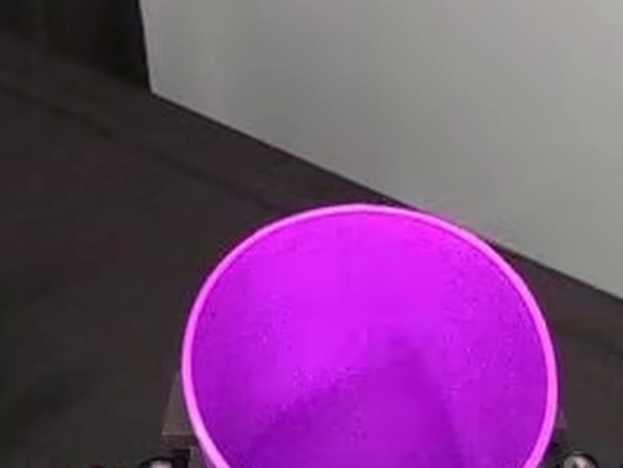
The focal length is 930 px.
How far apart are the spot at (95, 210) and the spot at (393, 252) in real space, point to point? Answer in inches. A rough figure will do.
15 inches
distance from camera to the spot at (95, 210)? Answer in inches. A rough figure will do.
20 inches
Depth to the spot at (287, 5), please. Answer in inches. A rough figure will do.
34 inches
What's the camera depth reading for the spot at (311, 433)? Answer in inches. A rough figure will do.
8 inches
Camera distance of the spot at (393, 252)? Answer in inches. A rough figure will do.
7 inches
